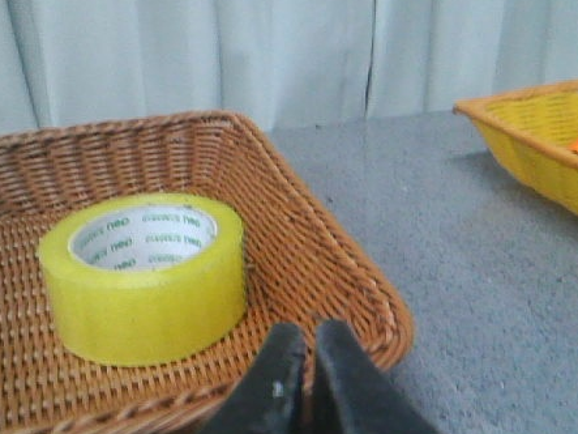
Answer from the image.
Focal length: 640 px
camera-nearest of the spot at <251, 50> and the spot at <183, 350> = spot at <183, 350>
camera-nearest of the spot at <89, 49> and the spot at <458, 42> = spot at <89, 49>
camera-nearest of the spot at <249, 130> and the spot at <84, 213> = spot at <84, 213>
